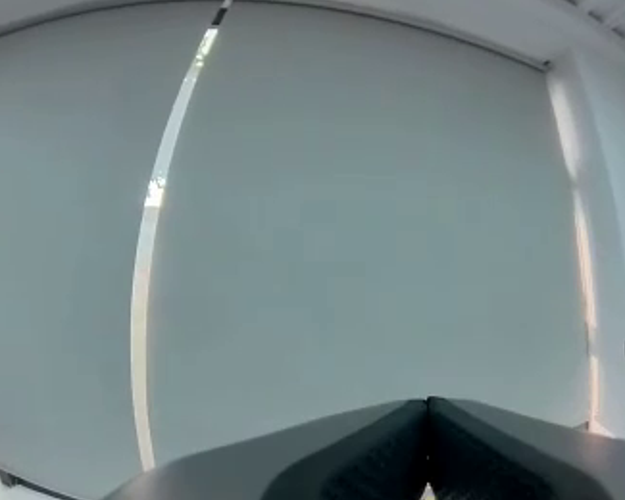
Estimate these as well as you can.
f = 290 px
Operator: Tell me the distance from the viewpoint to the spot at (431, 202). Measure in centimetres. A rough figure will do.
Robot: 108 centimetres
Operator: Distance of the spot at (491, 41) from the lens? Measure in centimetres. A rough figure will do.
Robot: 125 centimetres
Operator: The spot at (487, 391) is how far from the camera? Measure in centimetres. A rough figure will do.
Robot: 92 centimetres
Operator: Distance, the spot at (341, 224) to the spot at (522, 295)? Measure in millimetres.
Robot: 819 millimetres
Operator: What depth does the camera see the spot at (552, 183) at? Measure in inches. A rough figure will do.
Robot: 43 inches
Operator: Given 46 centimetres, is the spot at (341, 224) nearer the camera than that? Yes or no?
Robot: no
